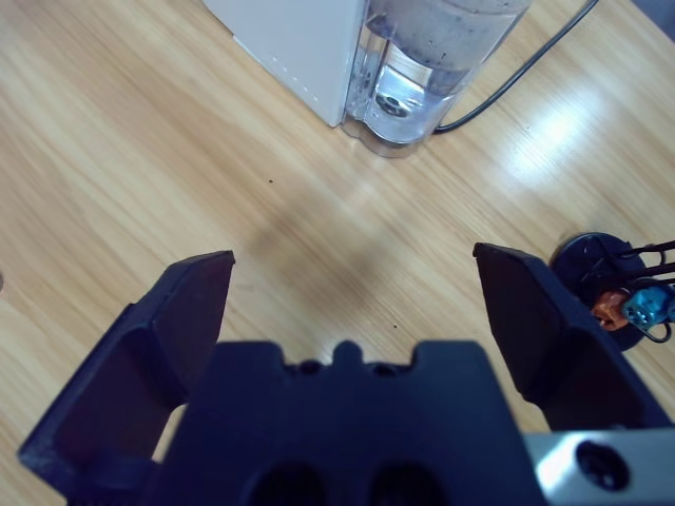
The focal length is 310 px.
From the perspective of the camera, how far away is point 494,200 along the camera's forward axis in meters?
0.292

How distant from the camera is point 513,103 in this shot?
0.314 metres

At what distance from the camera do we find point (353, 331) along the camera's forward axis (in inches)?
9.97

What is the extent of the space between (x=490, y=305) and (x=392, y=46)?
16.3 cm

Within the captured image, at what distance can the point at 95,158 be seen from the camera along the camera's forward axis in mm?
248

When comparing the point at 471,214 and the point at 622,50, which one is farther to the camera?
the point at 622,50

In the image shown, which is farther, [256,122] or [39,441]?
[256,122]

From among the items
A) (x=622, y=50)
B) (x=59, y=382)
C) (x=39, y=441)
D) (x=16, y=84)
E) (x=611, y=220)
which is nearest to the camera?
(x=39, y=441)

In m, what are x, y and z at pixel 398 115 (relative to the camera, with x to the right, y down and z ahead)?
(0.039, -0.114, 0.234)

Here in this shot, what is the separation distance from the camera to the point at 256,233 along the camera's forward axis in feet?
0.839

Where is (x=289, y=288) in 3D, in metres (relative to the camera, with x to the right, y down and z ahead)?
(-0.046, 0.016, 0.252)

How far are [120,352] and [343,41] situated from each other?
20.9 cm

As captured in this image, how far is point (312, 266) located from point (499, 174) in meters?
0.198

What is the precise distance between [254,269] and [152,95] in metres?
0.174

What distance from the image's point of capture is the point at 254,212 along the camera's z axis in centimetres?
25.8

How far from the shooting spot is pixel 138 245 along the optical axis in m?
0.241

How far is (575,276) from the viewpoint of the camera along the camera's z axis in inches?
10.96

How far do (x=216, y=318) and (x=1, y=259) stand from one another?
0.815 ft

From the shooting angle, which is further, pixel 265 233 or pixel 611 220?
pixel 611 220

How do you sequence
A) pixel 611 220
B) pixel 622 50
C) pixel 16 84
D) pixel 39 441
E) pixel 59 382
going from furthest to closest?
pixel 622 50 → pixel 611 220 → pixel 16 84 → pixel 59 382 → pixel 39 441

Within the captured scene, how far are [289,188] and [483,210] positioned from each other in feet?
0.580

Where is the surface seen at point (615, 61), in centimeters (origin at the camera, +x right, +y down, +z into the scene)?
(30.8, -23.6, 34.5)

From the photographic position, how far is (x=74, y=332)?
0.225 meters
